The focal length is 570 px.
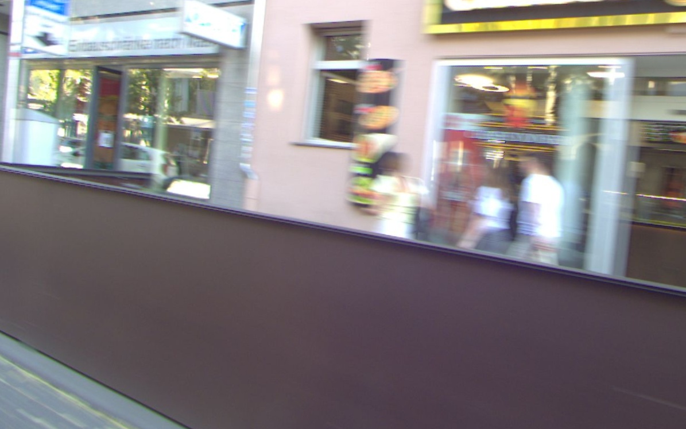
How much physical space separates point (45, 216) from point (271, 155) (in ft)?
16.2

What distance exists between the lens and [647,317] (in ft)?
18.6

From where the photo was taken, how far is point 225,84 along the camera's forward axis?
9657mm

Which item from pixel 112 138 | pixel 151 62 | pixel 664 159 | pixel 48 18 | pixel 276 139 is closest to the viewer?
pixel 48 18

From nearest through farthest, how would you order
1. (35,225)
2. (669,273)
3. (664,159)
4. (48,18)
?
(35,225)
(48,18)
(669,273)
(664,159)

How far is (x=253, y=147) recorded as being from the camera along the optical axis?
9265mm

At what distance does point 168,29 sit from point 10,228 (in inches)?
262

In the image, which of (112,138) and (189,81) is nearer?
(112,138)

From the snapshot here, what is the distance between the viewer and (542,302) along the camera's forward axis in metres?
5.83

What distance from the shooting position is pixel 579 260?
19.9ft

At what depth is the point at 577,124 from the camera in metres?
6.20

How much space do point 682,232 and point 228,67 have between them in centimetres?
746

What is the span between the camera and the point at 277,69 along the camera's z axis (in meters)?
9.00

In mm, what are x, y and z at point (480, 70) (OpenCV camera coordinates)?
(1809, -1827, 7236)

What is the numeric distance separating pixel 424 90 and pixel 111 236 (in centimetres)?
462

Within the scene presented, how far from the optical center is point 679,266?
7525mm

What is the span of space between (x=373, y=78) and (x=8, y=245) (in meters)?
4.64

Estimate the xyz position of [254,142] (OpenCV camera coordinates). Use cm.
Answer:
(-140, -112, 930)

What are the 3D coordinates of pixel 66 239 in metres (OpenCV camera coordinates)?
(-1.86, 0.16, 4.15)

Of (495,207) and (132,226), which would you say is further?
(495,207)

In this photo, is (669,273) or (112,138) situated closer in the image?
(669,273)

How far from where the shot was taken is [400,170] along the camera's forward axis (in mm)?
5456

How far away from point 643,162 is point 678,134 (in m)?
2.23
